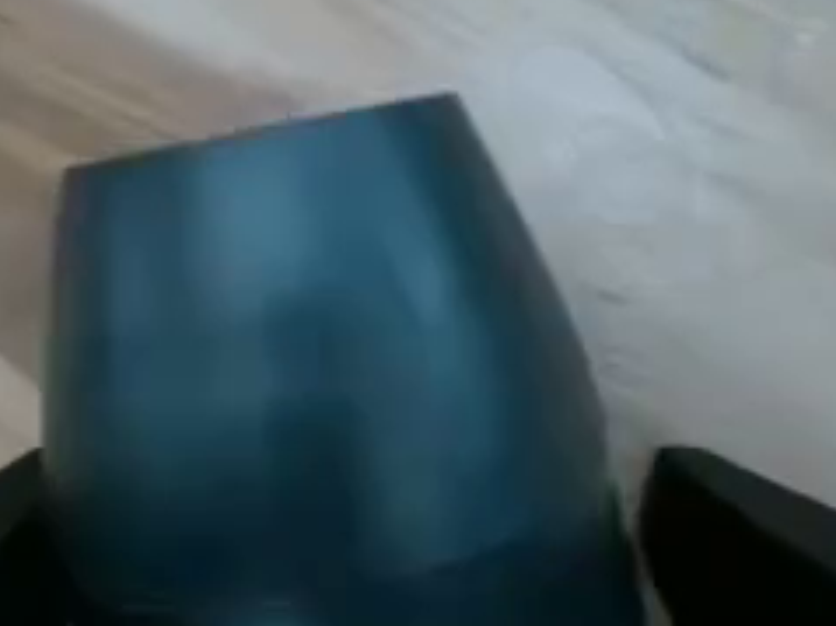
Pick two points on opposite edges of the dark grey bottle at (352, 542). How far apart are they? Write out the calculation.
True size: about 4.2 cm
Edges: (77, 593), (613, 495)
Size in pixels = sqrt((613 - 77)^2 + (593 - 495)^2) = 545 px
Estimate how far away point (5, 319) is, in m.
0.116
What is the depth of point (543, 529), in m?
0.082
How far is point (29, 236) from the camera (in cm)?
11.6
